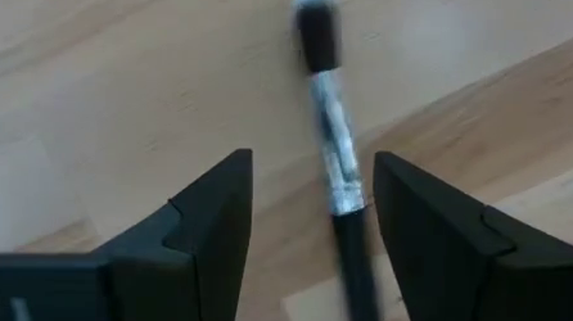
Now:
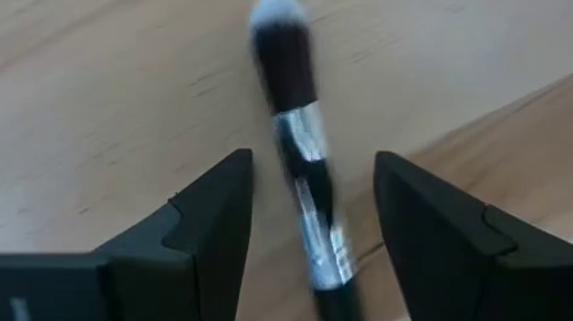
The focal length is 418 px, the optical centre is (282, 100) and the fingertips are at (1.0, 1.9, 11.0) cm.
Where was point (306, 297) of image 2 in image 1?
[324, 223]
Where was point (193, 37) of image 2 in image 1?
[245, 14]
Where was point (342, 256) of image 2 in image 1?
[355, 187]
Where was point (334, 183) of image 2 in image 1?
[352, 132]
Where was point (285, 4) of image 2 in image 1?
out of view
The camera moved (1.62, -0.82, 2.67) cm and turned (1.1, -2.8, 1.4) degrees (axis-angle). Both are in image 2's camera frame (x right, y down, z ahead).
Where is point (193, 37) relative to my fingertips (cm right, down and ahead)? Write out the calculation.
Same point in image 1: (245, 14)
Lens distortion: small
Corrected for the turn = (245, 14) rotated by (-1.1, 2.8, -1.4) degrees = (264, 23)
Disparity in x = 264 - 193 = 71 px
Pixels from centre = 264 - 282 = -18 px
Depth = (focal length × move right - pixels from centre × move ahead) / disparity = (418 × 1.62 - (-18) × 2.67) / 71 = (677.16 - (-48.06)) / 71 = 725.22 / 71 = 10.2 cm
Right of the camera = (x - centre x) × depth / focal length = (193 - 282) × 10.2 / 418 = -2.2 cm
Down from the camera = (y - centre y) × depth / focal length = (37 - 100) × 10.2 / 418 = -1.5 cm
From the fingertips = (right, down, depth) - fingertips = (-2.2, -1.5, 10.2) - (1.0, 1.9, 11.0) = (-3.2, -3.4, -0.8) cm
Between the fingers? no
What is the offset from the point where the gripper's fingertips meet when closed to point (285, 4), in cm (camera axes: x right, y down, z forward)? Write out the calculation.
Same point in image 1: out of view, so can't triangulate
Estimated depth ≈ 10.5 cm
Right of the camera = (x - centre x) × depth / focal length = (285 - 282) × 10.5 / 418 = 0.1 cm
Down from the camera = (y - centre y) × depth / focal length = (4 - 100) × 10.5 / 418 = -2.4 cm
From the fingertips = (right, down, depth) - fingertips = (0.1, -2.4, 10.5) - (1.0, 1.9, 11.0) = (-0.9, -4.3, -0.5) cm
Between the fingers? no
